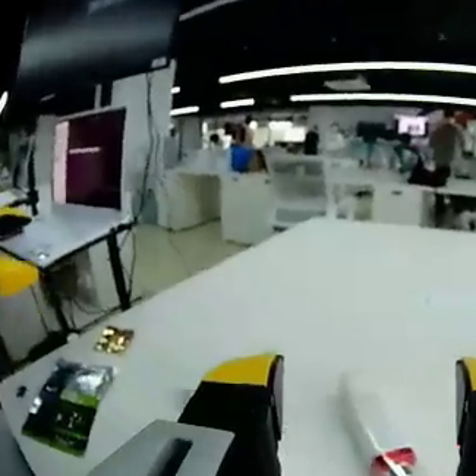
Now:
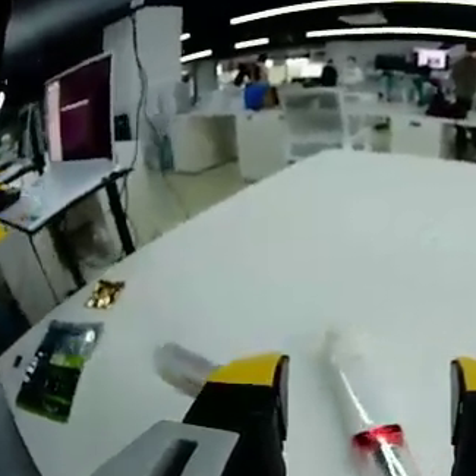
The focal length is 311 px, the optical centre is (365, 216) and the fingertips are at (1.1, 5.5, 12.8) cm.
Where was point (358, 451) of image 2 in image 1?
[375, 472]
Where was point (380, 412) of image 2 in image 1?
[392, 438]
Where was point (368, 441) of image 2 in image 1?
[382, 463]
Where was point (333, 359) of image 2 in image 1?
[347, 397]
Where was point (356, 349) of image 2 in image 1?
[366, 389]
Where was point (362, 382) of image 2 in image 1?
[374, 416]
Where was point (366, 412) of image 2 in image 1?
[378, 439]
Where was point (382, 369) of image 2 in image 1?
[391, 405]
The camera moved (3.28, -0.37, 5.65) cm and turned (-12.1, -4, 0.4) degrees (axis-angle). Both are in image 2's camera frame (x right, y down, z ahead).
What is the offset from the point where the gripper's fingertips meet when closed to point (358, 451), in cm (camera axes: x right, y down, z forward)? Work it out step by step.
Match in image 1: (375, 472)
Lens distortion: too large to triangulate
Depth by eye ~ 17.9 cm
Right of the camera ~ -0.6 cm
Down from the camera ~ 17.1 cm
From the fingertips = (right, down, depth) - fingertips = (-0.6, 17.1, 17.9) - (1.1, 5.5, 12.8) = (-1.7, 11.6, 5.1) cm
Between the fingers? no
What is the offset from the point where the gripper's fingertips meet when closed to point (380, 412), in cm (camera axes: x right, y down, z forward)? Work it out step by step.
Match in image 1: (392, 438)
Lens distortion: too large to triangulate
Depth by eye ~ 19.4 cm
Right of the camera ~ 1.0 cm
Down from the camera ~ 14.2 cm
From the fingertips = (right, down, depth) - fingertips = (1.0, 14.2, 19.4) - (1.1, 5.5, 12.8) = (-0.1, 8.7, 6.6) cm
Between the fingers? no
